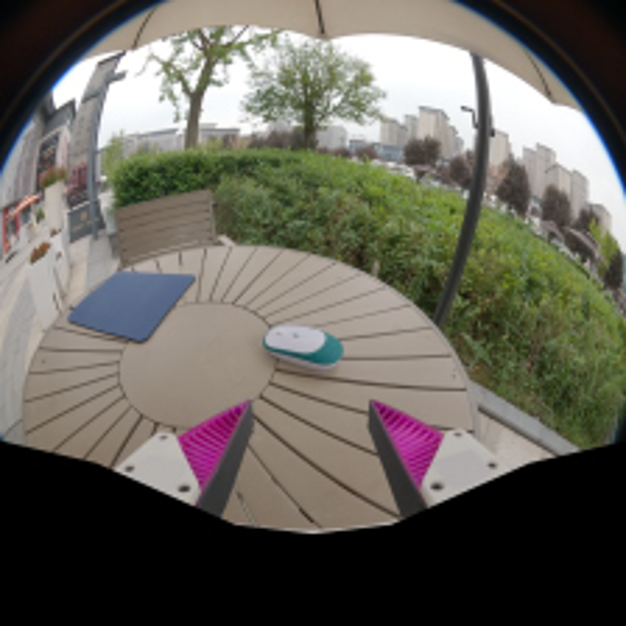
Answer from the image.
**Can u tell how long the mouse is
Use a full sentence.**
Tip to tip, the mouse measures about 0.101 meters.

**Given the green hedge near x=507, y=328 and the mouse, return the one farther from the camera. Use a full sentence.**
Of the pair the green hedge near x=507, y=328 and the mouse, the one farther out is the green hedge.

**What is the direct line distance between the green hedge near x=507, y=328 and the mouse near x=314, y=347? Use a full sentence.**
In the real scene, the green hedge near x=507, y=328 and the mouse near x=314, y=347 are separated by 1.494 meters, point to point.

